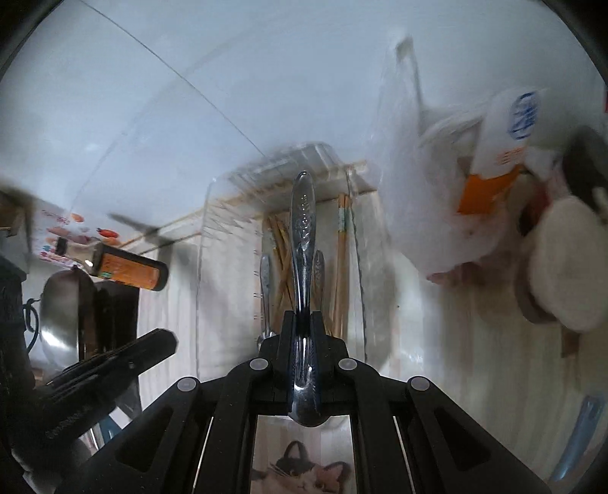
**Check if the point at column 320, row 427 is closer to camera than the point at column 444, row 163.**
nope

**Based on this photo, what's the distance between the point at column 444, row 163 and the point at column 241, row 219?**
Approximately 11.4 inches.

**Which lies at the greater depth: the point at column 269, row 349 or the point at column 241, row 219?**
I think the point at column 241, row 219.

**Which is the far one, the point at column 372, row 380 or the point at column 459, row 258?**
The point at column 459, row 258 is further.

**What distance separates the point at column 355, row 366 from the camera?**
Around 3.1 inches.

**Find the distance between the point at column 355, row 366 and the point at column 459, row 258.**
Roughly 6.2 inches.

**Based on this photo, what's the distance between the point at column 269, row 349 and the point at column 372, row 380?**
Just about 1.8 inches.

